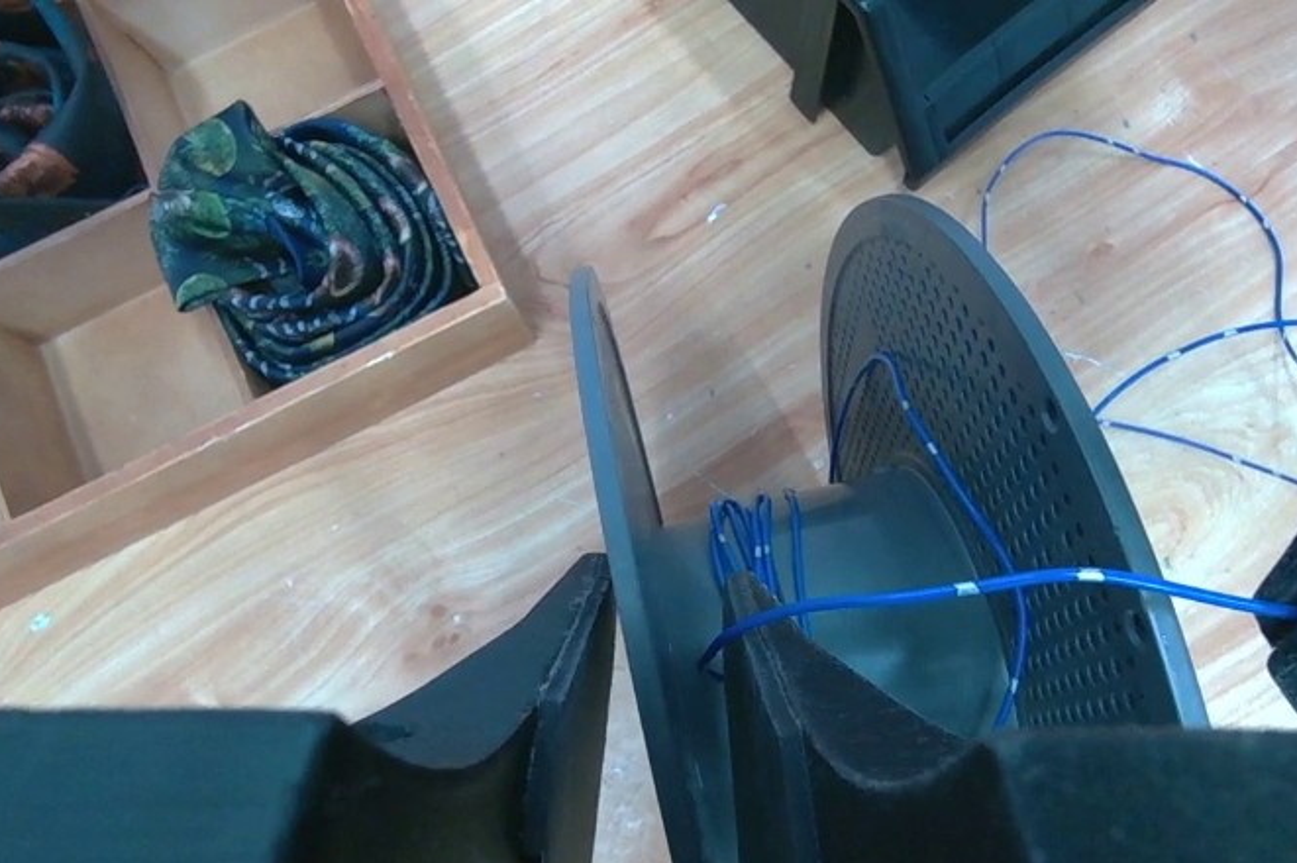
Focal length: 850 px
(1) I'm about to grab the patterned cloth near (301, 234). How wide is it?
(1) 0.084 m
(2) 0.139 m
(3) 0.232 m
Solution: 1
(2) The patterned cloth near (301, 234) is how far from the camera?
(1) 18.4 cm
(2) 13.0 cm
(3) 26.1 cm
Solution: 3
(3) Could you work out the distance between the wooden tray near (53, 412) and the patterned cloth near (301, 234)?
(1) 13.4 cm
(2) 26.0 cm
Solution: 1
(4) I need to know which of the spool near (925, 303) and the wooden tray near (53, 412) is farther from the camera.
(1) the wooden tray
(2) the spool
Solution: 1
